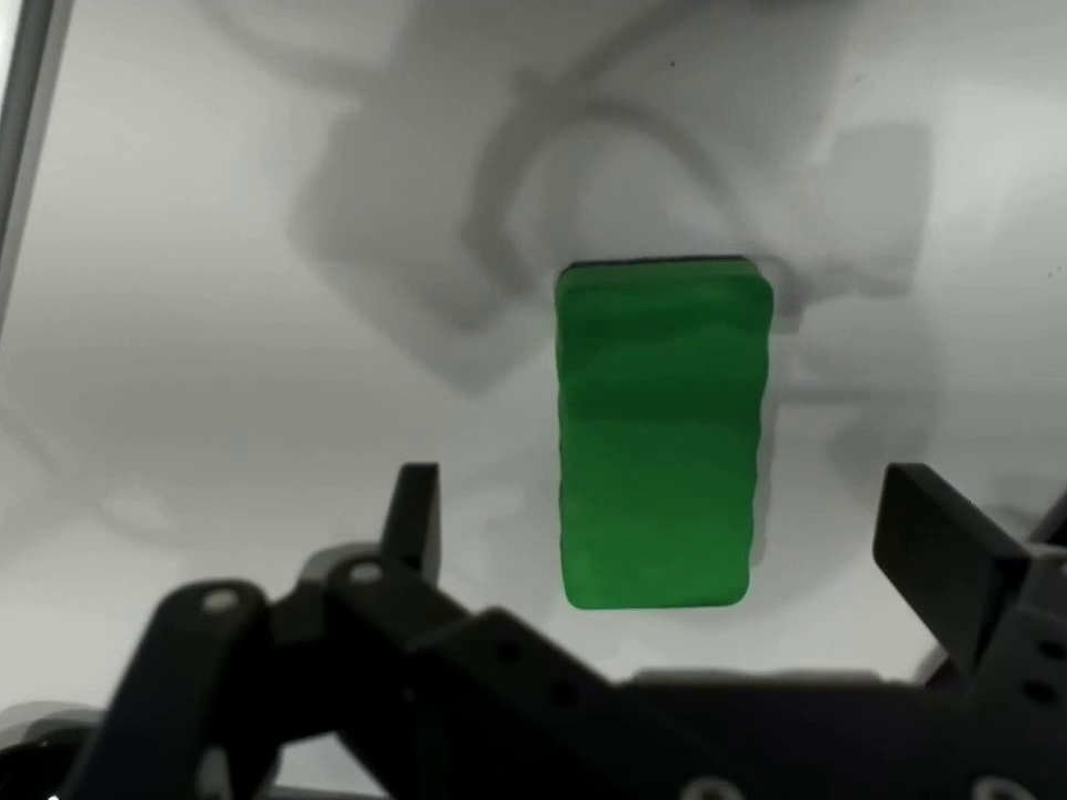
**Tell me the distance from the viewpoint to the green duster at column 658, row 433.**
22.1 cm.

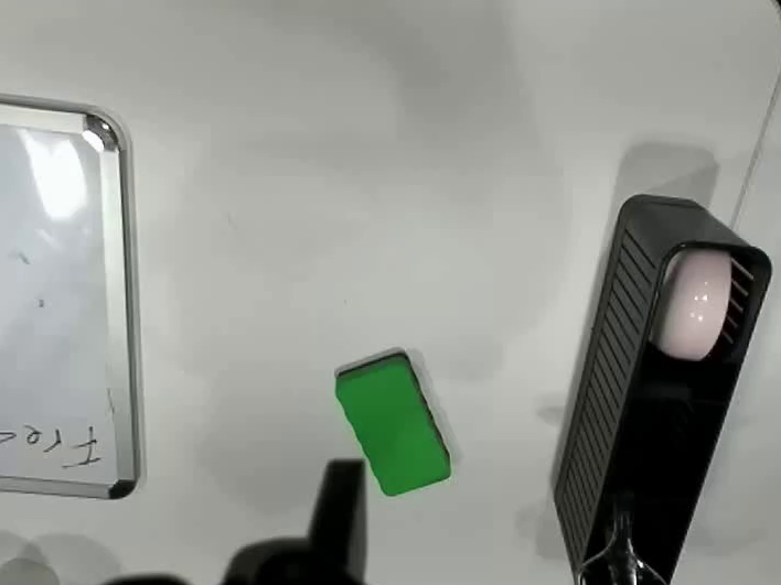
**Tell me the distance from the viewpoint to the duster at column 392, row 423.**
58.2 cm.

